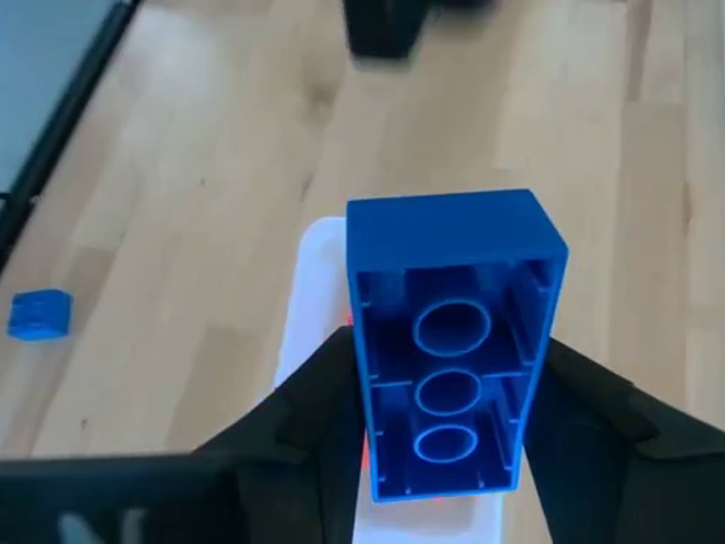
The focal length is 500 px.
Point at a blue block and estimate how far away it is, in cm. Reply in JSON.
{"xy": [458, 256], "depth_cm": 7.3}
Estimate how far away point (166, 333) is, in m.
0.363
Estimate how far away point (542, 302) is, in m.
0.076
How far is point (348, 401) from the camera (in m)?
0.077
